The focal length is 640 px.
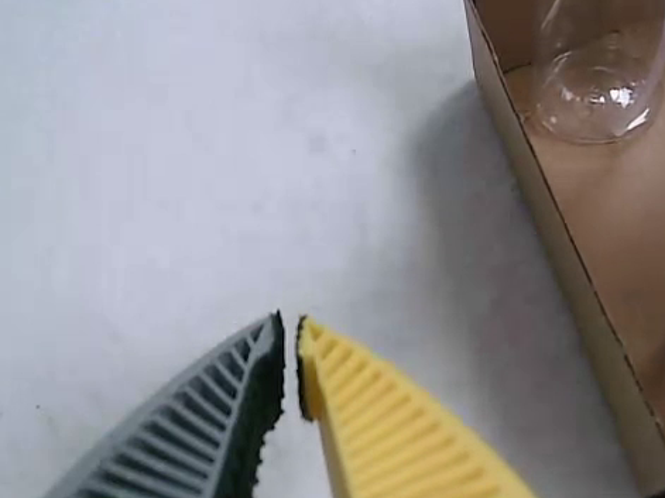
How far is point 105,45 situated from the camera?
27.7cm

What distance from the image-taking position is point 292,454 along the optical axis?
0.195 m

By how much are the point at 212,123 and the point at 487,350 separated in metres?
0.135

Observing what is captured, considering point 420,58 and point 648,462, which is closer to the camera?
point 648,462

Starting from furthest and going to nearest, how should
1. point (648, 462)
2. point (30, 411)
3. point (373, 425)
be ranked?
1. point (30, 411)
2. point (648, 462)
3. point (373, 425)

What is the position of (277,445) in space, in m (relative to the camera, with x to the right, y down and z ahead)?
(-0.017, 0.059, 0.198)

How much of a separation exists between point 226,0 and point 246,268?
0.411ft

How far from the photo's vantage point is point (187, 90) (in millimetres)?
260

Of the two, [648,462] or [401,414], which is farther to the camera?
[648,462]

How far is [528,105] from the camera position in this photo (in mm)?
228

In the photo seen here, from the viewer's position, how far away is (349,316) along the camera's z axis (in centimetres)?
21.2

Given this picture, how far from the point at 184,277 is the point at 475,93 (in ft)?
0.410

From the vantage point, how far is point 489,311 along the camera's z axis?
205mm

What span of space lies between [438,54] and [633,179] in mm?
84

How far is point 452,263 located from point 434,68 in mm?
79

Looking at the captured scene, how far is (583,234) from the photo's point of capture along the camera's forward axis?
0.670 feet

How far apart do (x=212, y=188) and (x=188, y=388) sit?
138mm

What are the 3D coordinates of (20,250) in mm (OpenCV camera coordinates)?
(-120, 1, 247)

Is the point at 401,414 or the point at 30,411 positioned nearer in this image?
the point at 401,414

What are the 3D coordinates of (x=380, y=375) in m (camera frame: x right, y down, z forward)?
(0.009, 0.023, 0.120)

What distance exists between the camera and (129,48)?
274 millimetres

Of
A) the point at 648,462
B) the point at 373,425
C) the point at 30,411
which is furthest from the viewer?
the point at 30,411

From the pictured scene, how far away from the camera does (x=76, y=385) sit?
221 millimetres
